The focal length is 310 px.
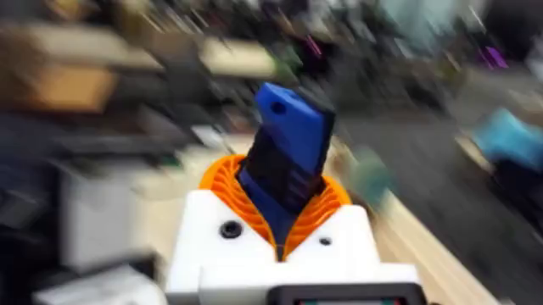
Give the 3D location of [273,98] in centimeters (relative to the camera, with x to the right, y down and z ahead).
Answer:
(-0.1, -2.7, 16.8)

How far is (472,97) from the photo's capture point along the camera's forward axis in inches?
186.46

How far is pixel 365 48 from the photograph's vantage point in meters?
4.347

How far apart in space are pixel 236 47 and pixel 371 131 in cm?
184.8

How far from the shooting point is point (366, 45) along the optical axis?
14.197 feet

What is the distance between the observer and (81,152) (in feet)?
2.590

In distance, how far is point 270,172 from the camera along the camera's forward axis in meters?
0.170

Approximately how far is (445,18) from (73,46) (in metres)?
4.885

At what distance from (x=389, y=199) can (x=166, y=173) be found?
575 millimetres

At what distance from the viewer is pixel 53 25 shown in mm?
2605

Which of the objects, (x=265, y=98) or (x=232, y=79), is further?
(x=232, y=79)

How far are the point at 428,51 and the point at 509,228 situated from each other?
337.2cm

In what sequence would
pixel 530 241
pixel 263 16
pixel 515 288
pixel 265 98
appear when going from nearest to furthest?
1. pixel 265 98
2. pixel 515 288
3. pixel 530 241
4. pixel 263 16

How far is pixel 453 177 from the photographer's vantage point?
293.4 cm

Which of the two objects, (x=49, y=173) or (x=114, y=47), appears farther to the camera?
(x=114, y=47)

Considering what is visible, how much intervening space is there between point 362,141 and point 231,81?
162.9 cm

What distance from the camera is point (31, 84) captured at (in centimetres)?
122.7

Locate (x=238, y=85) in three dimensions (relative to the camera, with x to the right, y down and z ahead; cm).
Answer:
(-31.3, -54.3, 268.1)

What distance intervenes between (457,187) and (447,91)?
2715mm

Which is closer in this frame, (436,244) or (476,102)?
(436,244)

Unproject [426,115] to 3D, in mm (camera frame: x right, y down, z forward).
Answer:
(2240, -479, 4601)

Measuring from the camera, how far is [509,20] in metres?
4.119

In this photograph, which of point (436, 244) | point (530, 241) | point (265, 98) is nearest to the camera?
point (265, 98)
